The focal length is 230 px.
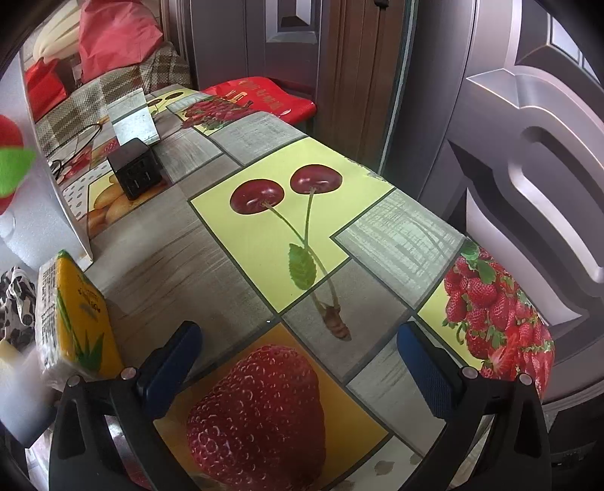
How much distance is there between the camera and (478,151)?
252 millimetres

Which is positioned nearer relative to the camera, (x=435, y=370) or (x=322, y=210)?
(x=435, y=370)

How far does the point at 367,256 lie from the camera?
129 mm

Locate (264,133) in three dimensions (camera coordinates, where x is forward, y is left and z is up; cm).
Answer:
(20.8, 3.5, 12.2)

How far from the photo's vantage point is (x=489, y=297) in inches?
4.15

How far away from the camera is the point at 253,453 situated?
0.242 feet

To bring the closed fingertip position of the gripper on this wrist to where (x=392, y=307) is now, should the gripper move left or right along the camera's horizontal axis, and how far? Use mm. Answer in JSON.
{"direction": "right", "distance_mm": 47}

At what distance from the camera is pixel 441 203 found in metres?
0.37

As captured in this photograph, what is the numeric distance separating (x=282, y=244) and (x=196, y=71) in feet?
2.30

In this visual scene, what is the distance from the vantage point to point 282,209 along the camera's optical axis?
15.3 cm

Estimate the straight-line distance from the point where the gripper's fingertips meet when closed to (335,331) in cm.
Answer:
2.7

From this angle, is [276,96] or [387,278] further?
[276,96]

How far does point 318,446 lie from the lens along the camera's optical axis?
0.08 m

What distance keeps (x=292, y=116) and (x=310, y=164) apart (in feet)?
1.23

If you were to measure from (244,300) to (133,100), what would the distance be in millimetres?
300

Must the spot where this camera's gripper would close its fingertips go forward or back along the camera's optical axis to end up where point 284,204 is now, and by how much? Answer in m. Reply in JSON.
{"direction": "forward", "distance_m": 0.027}

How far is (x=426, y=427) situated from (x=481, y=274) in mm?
97

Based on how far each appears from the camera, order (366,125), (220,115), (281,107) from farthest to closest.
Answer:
(281,107) → (366,125) → (220,115)

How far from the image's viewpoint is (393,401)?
87 millimetres

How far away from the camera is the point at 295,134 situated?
0.20m

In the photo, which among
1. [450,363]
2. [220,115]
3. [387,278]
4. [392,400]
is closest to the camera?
[450,363]

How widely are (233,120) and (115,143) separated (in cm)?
21.8

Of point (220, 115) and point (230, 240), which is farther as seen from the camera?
point (220, 115)

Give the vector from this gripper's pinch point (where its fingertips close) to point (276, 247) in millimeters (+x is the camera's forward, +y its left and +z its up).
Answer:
(7, 14, 42)

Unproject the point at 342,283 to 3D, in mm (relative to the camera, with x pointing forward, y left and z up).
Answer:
(122, -23, -14)

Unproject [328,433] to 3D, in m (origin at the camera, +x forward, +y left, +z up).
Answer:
(0.081, -0.013, -0.079)

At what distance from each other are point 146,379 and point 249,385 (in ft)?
0.16
